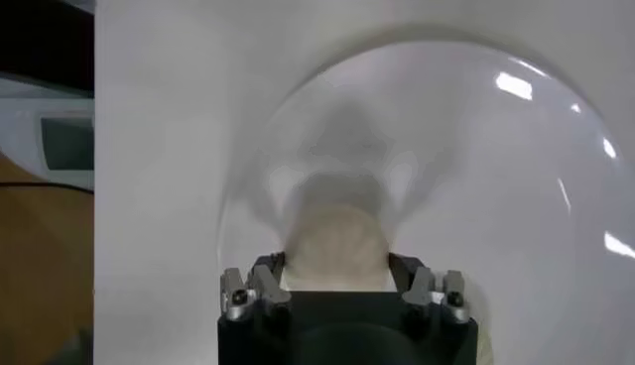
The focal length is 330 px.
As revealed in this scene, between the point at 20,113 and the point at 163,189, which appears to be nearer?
the point at 163,189

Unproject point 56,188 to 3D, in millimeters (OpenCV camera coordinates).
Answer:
(-826, 16, 1002)

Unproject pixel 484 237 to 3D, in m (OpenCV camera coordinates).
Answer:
(0.129, 0.042, 0.255)

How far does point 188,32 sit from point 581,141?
0.310 metres

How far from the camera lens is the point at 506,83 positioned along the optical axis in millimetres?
232

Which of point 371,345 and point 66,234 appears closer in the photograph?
point 371,345

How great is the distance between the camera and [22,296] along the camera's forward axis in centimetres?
103.3

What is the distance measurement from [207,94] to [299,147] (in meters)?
0.088

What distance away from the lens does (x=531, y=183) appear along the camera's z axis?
25.0cm

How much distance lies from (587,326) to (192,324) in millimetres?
315

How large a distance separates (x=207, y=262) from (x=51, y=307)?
1151 mm

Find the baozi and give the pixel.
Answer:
(332, 233)

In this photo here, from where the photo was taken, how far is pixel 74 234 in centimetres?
101.9

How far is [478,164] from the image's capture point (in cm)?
24.8

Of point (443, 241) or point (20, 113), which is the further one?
point (20, 113)

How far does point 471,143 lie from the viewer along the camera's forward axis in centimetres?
24.5

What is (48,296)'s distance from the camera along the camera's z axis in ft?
3.389

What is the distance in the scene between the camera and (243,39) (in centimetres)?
25.4
